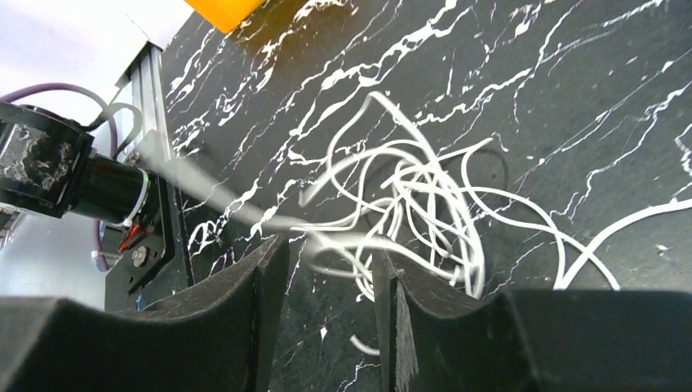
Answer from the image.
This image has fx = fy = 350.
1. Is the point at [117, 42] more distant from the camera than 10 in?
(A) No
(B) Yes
(B) Yes
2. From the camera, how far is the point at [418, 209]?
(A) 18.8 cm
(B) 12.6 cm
(A) 18.8 cm
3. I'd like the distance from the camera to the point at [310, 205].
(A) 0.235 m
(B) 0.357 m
(A) 0.235 m
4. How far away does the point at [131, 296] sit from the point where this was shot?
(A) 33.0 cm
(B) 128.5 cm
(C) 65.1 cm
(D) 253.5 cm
(A) 33.0 cm
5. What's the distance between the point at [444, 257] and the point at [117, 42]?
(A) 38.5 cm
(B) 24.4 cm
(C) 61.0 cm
(C) 61.0 cm
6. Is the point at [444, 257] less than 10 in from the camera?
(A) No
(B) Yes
(B) Yes
